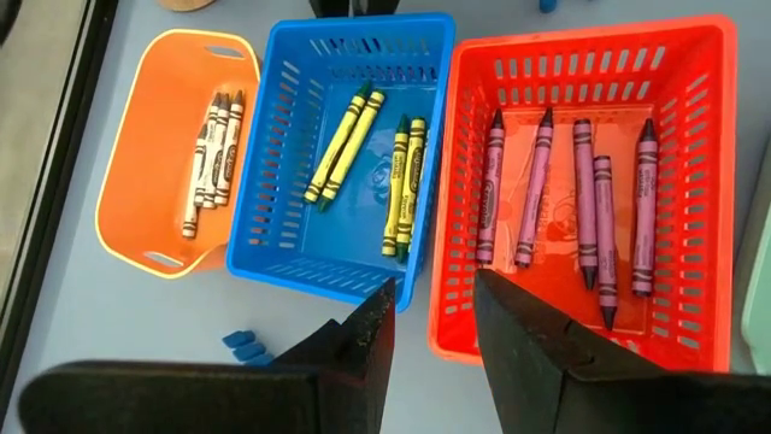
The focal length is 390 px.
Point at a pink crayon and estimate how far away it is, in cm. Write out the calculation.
Pixel: (648, 146)
Endpoints: (641, 296), (649, 120)
Size in the image = sqrt((649 - 641)^2 + (296 - 120)^2) = 176 px
Real size: about 9.0 cm
Distance from the camera = focal length * real size / size in the image = 390 * 9.0 / 176 = 19.9 cm
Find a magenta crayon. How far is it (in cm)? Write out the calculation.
Pixel: (525, 245)
Endpoints: (521, 267), (550, 108)
Size in the image = sqrt((550 - 521)^2 + (267 - 108)^2) = 162 px
Real size: about 9.0 cm
Distance from the camera = focal length * real size / size in the image = 390 * 9.0 / 162 = 21.7 cm
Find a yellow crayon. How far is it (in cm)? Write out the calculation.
Pixel: (359, 98)
Endpoints: (308, 202), (368, 81)
Size in the image = sqrt((368 - 308)^2 + (202 - 81)^2) = 135 px
Real size: about 9.1 cm
Distance from the camera = focal length * real size / size in the image = 390 * 9.1 / 135 = 26.3 cm
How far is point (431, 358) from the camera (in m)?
0.234
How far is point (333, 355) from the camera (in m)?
0.061
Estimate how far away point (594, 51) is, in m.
0.178
